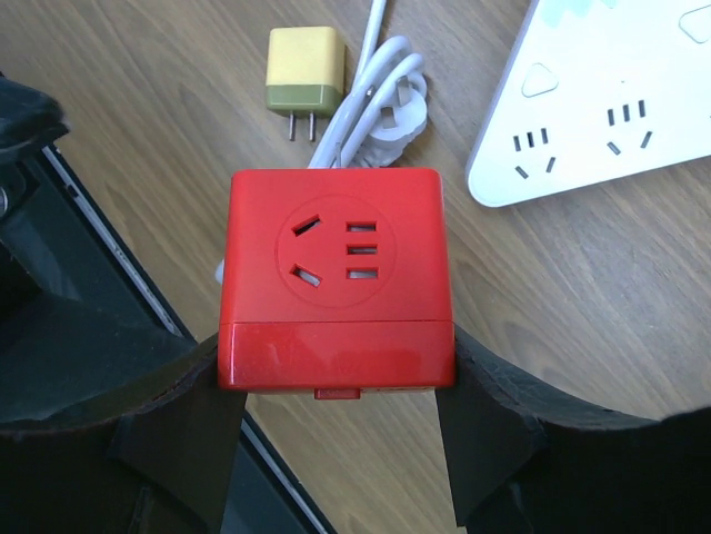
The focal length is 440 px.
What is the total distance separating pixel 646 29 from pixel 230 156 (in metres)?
0.239

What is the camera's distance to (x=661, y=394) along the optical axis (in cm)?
24.1

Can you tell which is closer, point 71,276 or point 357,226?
point 357,226

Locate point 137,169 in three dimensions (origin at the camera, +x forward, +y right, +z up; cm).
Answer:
(32.1, -16.3, 7.4)

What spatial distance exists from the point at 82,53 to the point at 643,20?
35.7 cm

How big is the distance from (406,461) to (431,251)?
0.221 meters

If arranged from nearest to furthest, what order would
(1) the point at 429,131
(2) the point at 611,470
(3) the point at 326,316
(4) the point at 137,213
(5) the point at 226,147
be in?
1. (2) the point at 611,470
2. (3) the point at 326,316
3. (1) the point at 429,131
4. (5) the point at 226,147
5. (4) the point at 137,213

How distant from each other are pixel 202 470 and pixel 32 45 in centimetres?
38.5

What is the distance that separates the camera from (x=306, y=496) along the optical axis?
0.319m

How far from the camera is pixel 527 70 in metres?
0.198

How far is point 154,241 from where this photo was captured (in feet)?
1.068

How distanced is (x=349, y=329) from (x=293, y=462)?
24.8 centimetres

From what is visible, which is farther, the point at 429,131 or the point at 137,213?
the point at 137,213

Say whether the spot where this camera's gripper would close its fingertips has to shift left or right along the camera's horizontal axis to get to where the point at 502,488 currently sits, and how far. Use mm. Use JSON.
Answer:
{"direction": "right", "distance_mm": 31}

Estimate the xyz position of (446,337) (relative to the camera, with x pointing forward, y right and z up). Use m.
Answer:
(0.110, 0.022, -0.017)

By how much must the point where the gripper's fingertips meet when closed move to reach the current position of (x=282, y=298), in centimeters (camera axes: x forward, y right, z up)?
(-3.8, -1.4, 1.2)

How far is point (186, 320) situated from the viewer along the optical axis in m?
0.328

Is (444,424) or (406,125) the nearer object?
(444,424)

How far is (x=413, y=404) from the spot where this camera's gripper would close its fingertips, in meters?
0.157

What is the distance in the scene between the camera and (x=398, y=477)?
0.296 m

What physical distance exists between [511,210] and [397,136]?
0.080 metres

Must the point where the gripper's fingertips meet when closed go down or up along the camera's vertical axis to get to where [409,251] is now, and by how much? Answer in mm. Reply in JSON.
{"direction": "up", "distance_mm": 24}

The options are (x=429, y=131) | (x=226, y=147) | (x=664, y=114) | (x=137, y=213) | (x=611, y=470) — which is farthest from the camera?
(x=137, y=213)

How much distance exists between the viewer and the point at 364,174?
0.395 feet

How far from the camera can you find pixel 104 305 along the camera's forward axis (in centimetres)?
34.5

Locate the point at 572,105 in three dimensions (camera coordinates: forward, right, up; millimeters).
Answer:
(196, 97, 74)

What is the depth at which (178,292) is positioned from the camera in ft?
1.070
